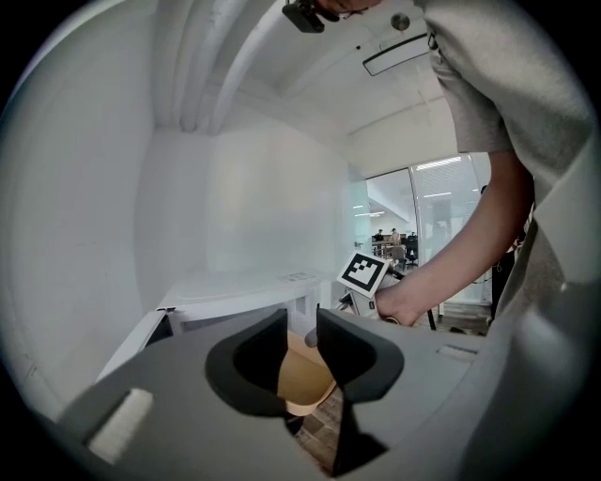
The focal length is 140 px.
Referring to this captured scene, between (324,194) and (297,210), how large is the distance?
0.536 metres

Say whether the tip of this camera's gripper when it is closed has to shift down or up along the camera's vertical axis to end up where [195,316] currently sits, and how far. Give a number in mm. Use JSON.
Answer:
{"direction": "down", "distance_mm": 80}

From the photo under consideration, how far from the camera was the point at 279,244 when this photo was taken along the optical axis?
4.397 ft

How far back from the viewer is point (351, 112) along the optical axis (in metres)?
2.065

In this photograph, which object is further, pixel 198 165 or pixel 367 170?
pixel 367 170

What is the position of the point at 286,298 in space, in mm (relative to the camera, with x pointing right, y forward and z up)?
(-29, 299, -131)

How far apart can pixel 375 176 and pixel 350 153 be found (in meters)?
0.702

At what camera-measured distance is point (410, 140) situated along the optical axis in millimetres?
1936

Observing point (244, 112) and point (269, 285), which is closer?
point (269, 285)

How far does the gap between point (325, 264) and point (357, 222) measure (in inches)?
40.95

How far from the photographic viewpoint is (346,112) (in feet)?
6.812

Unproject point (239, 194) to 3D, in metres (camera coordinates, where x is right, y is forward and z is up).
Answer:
(-0.507, 1.120, 0.374)

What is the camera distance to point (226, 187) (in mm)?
1052

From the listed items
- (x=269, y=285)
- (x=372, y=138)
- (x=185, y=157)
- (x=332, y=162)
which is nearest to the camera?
(x=269, y=285)

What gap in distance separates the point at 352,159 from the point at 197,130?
9.403ft

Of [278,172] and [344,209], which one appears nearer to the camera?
[278,172]

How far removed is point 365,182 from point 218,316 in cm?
311.9

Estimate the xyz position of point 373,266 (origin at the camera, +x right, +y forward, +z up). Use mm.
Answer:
(111, 199, -42)

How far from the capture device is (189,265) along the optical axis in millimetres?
859

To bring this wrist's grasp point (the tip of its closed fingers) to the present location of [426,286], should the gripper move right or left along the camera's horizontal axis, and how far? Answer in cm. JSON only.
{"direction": "right", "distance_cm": 16.2}

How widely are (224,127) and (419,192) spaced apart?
2968 mm

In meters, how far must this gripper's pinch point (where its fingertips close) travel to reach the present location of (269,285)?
0.229

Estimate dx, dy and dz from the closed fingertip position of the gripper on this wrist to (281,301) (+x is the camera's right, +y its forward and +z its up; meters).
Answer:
(-0.048, 0.181, -0.081)

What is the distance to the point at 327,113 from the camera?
2.115m

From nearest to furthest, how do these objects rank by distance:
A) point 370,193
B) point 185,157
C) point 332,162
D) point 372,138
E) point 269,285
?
point 269,285
point 185,157
point 332,162
point 372,138
point 370,193

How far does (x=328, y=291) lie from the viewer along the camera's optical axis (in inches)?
13.21

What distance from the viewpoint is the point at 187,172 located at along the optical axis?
0.852 meters
